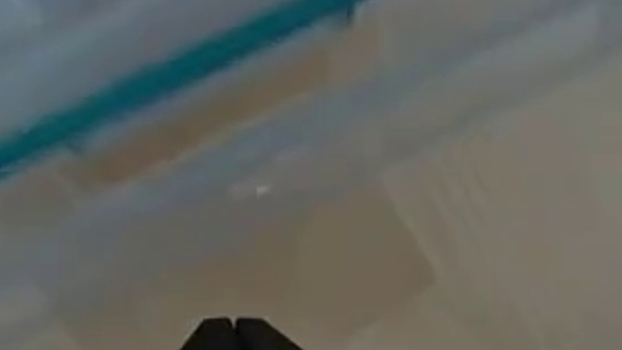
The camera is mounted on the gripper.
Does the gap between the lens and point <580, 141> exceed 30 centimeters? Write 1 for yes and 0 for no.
0
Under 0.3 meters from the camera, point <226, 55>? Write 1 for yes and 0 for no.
1
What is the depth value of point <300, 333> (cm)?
18.1 centimeters
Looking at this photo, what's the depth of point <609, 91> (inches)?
7.3 inches
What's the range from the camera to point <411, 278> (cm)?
18.3 centimeters
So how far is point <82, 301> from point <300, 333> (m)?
0.055 meters
